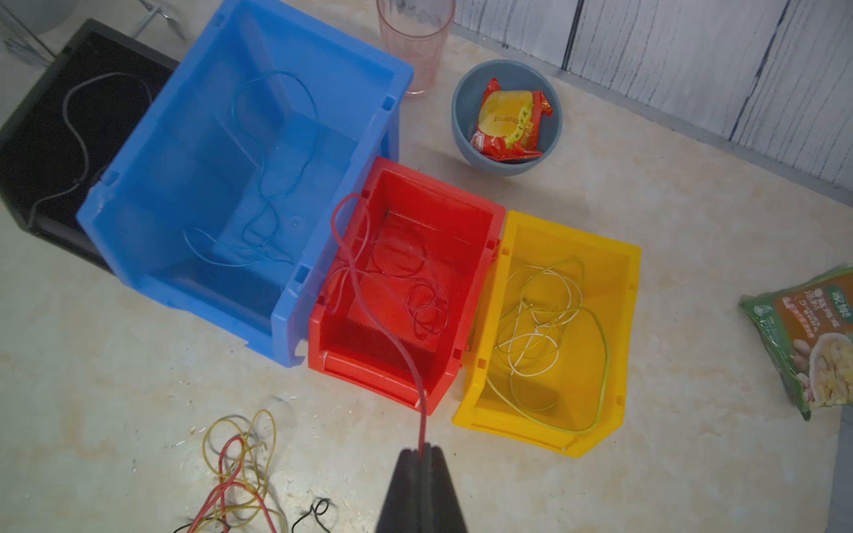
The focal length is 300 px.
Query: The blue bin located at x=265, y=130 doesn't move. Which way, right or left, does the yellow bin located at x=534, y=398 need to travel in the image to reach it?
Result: Left.
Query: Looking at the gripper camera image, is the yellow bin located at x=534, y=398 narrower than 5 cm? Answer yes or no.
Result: No.
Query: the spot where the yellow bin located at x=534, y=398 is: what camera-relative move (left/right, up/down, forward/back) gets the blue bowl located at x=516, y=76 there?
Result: Right by 1.2 cm, down by 32.0 cm and back by 1.8 cm.
